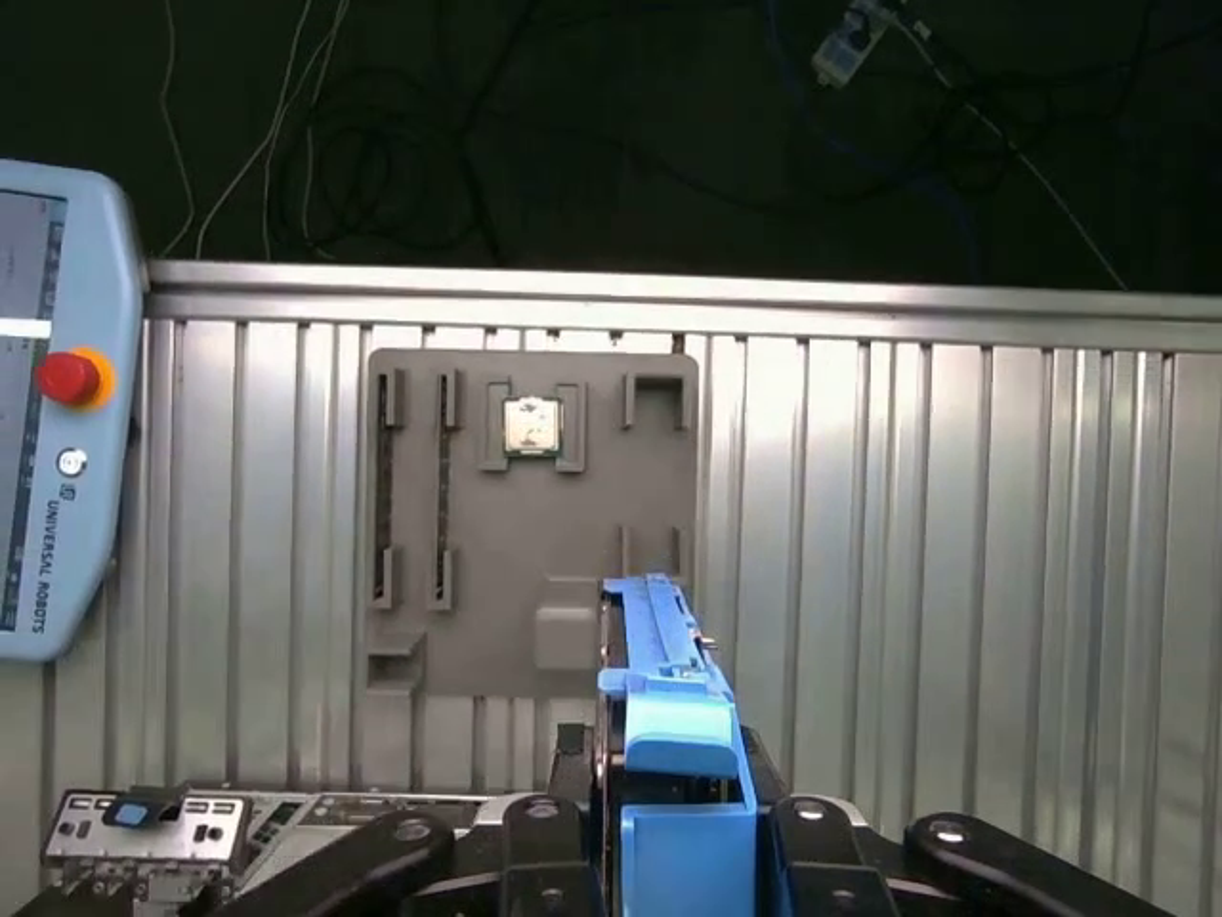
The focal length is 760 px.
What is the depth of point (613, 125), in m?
1.300
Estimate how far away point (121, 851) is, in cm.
34.8
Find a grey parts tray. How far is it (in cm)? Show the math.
Pixel: (531, 476)
Edge pixels: (527, 696), (534, 354)
Span in pixels = √((534 - 527)² + (696 - 354)²) = 342 px
Actual span ≈ 21.5 cm
Depth = focal length × actual span / span in pixels = 760 × 21.5 / 342 = 47.8 cm
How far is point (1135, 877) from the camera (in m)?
0.489
